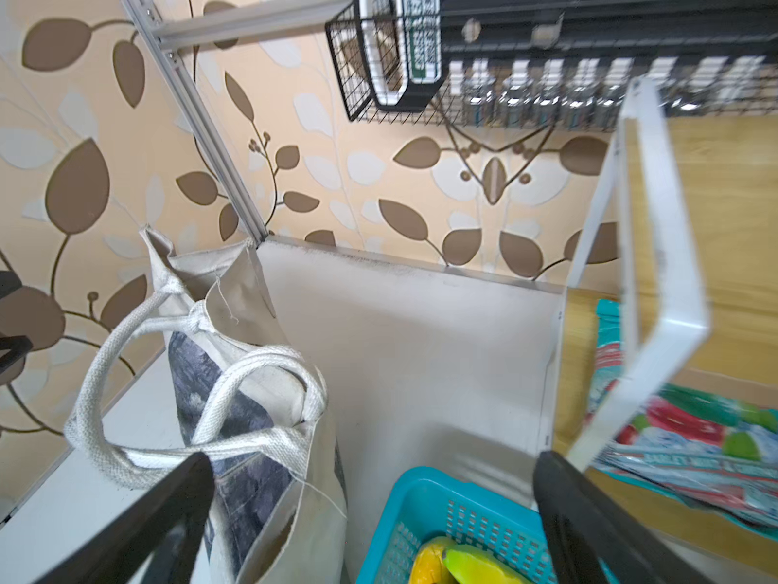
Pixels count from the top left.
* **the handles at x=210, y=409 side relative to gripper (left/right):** left
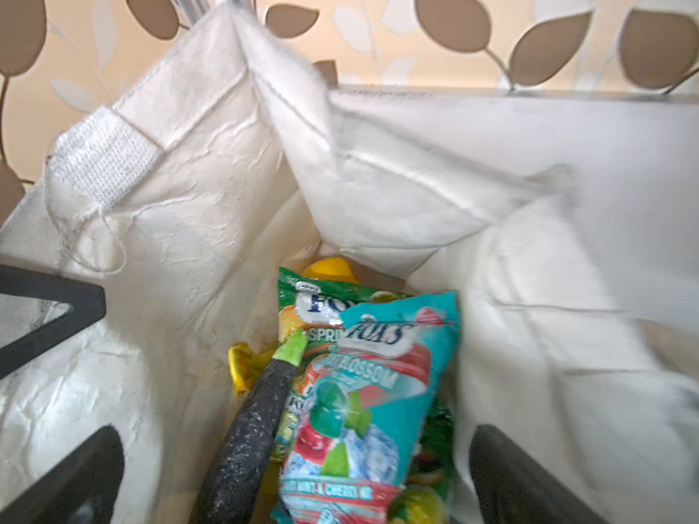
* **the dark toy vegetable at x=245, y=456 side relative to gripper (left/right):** left
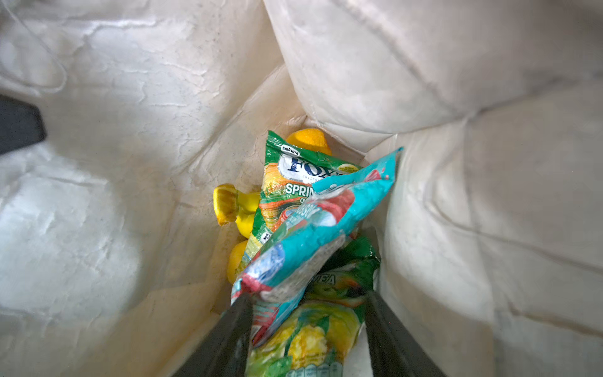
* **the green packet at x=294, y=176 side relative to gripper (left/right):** left
